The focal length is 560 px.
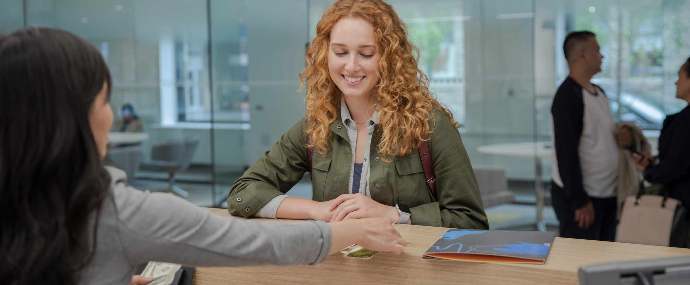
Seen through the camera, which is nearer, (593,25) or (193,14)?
(593,25)

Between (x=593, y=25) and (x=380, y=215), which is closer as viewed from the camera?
(x=380, y=215)

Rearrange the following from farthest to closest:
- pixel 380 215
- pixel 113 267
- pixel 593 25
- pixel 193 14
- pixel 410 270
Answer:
pixel 193 14
pixel 593 25
pixel 380 215
pixel 410 270
pixel 113 267

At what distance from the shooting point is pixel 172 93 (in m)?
5.86

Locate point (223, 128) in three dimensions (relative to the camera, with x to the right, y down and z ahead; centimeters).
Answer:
(-127, -15, 584)

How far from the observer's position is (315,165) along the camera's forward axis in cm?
212

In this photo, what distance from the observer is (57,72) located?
967 mm

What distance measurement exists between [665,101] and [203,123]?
4.28 m

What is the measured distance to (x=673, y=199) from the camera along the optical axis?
3473mm

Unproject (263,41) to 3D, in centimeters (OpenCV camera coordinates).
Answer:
(-81, -101, 556)

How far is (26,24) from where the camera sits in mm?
5727

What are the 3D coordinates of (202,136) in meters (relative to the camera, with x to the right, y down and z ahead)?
(-1.50, -0.06, 5.89)

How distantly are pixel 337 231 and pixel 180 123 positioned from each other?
16.2ft

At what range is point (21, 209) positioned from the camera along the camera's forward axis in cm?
97

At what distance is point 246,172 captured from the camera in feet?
7.00

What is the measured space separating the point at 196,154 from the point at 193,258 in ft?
16.5

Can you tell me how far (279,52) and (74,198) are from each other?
4.62 m

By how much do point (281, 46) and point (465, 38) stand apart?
1.77 meters

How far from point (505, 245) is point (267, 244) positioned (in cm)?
68

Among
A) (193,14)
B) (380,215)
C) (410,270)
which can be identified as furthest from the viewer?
(193,14)

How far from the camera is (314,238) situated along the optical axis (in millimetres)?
1208

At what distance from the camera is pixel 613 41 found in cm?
458

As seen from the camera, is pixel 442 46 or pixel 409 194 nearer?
pixel 409 194
